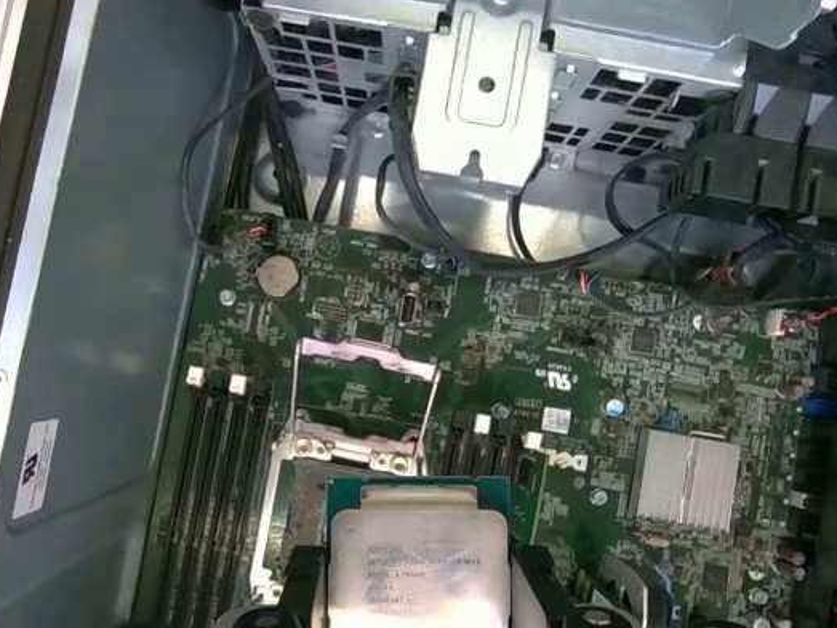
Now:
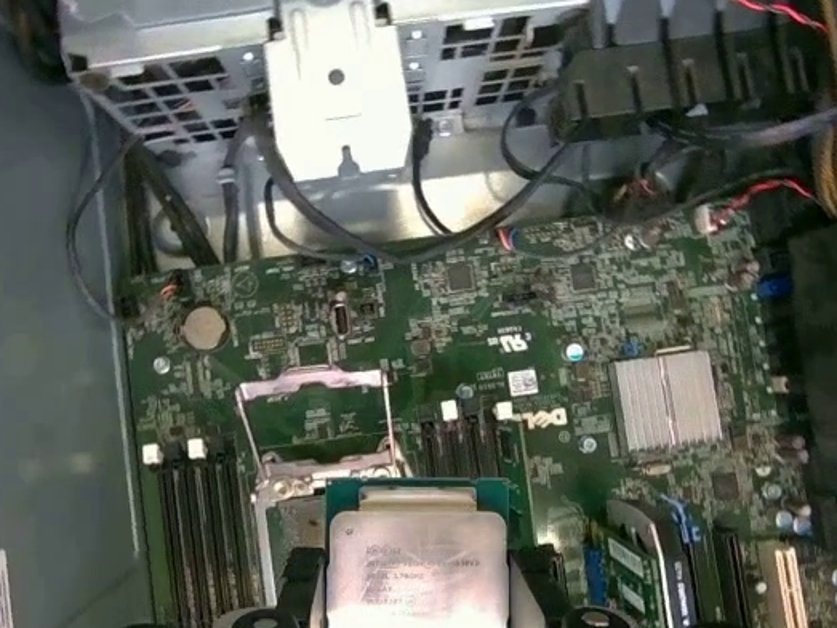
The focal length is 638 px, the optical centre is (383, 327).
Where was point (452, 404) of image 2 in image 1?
[486, 419]
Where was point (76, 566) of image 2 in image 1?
[104, 456]
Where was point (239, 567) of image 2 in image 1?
[240, 505]
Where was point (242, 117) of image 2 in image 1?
[376, 93]
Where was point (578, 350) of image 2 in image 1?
[618, 406]
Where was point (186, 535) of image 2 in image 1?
[201, 461]
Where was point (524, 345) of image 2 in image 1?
[568, 385]
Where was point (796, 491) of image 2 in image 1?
[781, 603]
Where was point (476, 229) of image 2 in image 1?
[558, 264]
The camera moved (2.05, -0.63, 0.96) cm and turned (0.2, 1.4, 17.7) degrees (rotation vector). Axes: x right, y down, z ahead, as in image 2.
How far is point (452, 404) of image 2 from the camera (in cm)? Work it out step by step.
In image 1: (486, 419)
Lens distortion: small
With the camera's turn undone = (486, 419) rotated by (-0.2, -1.4, -17.7) degrees = (494, 388)
Parallax in x = 494 - 452 = 42 px
Pixels from centre = 494 - 383 = 111 px
Depth = (focal length * move right - pixels from centre * move ahead) / parallax = (638 * 2.05 - 111 * 0.96) / 42 = (1307.9 - 106.56) / 42 = 1201.34 / 42 = 28.6 cm
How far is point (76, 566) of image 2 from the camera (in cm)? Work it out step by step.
In image 1: (104, 456)
Lens distortion: small
With the camera's turn undone = (104, 456) rotated by (-0.2, -1.4, -17.7) degrees = (139, 542)
Parallax in x = 139 - 76 = 63 px
Pixels from centre = 139 - 383 = -244 px
Depth = (focal length * move right - pixels from centre * move ahead) / parallax = (638 * 2.05 - (-244) * 0.96) / 63 = (1307.9 - (-234.24)) / 63 = 1542.14 / 63 = 24.5 cm
